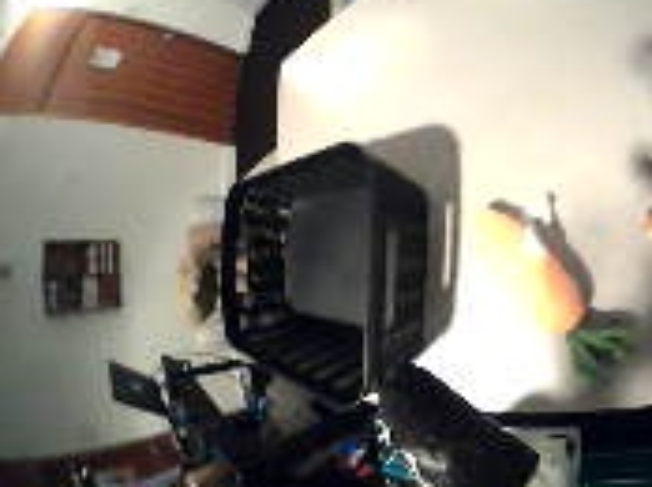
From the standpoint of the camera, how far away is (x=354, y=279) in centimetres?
46.4

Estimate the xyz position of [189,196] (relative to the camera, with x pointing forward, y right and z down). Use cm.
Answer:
(268.7, -132.1, -44.9)

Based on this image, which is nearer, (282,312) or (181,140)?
(282,312)

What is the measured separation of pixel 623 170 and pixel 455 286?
0.797 ft

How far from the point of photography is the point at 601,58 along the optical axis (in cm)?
18.7

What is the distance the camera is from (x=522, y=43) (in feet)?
0.866

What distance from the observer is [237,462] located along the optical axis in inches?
28.41

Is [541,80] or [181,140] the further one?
[181,140]

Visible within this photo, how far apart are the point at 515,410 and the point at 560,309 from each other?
0.158 metres

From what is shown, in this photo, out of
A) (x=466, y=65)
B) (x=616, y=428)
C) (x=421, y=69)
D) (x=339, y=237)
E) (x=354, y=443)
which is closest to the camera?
(x=616, y=428)

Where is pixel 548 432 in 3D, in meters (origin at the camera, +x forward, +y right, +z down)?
(0.234, 0.268, 0.245)

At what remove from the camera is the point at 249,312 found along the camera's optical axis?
0.566 m

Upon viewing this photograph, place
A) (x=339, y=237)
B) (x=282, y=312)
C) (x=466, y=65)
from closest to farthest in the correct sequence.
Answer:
1. (x=466, y=65)
2. (x=339, y=237)
3. (x=282, y=312)

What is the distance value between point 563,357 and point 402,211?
250 mm

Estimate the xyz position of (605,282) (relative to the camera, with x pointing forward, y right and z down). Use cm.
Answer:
(19.1, 27.6, 3.6)

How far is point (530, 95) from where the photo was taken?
260mm

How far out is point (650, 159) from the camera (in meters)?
0.155

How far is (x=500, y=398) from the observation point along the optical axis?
0.267 metres

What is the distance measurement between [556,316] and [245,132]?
10.159 feet

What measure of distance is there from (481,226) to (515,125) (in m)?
0.139

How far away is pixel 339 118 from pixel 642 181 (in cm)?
49.2

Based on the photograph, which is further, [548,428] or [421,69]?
[421,69]

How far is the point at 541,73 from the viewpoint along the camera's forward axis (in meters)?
0.248
